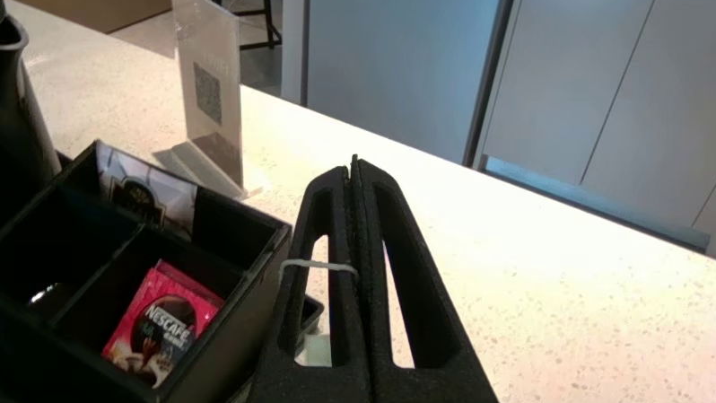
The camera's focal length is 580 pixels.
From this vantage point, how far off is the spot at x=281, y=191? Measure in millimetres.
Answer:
The spot at x=281, y=191 sits about 499 mm away.
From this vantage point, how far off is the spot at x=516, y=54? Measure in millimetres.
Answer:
The spot at x=516, y=54 sits about 1517 mm away.
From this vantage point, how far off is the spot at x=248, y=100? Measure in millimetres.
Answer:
The spot at x=248, y=100 sits about 617 mm away.
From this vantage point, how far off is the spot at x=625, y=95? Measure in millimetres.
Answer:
The spot at x=625, y=95 sits about 1425 mm away.
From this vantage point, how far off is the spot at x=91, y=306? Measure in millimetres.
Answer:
The spot at x=91, y=306 sits about 314 mm away.
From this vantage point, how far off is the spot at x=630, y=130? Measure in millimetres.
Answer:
The spot at x=630, y=130 sits about 1457 mm away.
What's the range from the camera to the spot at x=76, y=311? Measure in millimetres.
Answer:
Roughly 306 mm.
